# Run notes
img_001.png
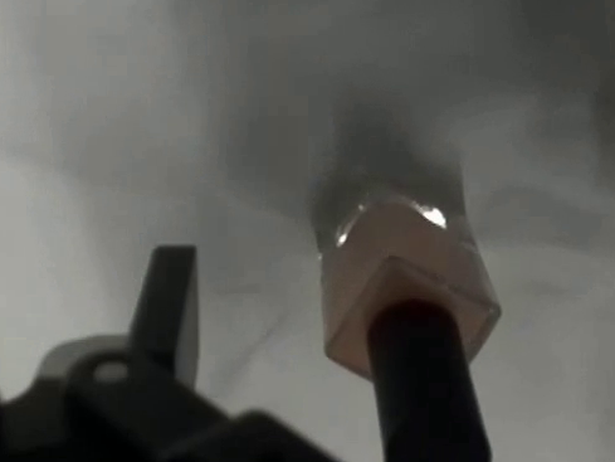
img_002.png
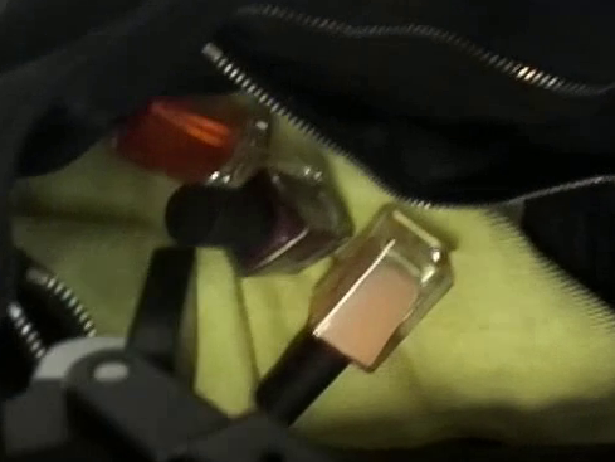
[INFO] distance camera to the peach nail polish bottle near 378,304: 29.7 cm
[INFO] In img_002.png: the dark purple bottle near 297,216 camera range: 27.3 cm
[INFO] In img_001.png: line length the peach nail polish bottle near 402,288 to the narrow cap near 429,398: 2.8 cm
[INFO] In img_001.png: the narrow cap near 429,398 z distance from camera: 16.0 cm
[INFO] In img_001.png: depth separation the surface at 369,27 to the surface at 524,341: 4.0 cm
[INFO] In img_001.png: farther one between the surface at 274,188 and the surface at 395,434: the surface at 274,188
